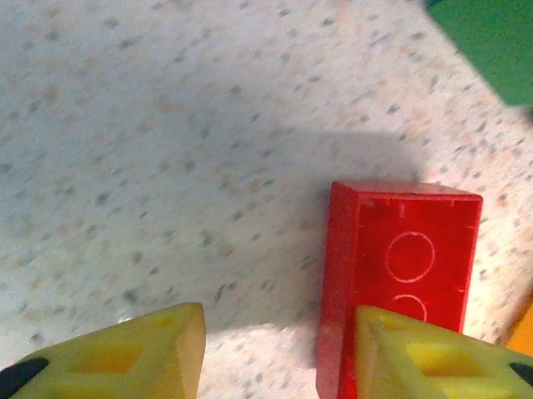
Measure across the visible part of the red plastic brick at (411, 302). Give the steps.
True span ≈ 3.5 cm
Opposite edges: (323, 294), (465, 307)
Span in the image = √((465 - 323)² + (307 - 294)²) = 143 px
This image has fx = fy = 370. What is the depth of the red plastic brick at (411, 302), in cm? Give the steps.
Depth = focal length × true span / span in the image = 370 × 3.5 / 143 = 9.1 cm
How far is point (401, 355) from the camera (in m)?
0.065
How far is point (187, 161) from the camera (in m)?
0.098
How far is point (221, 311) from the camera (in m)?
0.106
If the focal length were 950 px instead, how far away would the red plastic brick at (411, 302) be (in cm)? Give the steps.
Depth = focal length × true span / span in the image = 950 × 3.5 / 143 = 23.3 cm
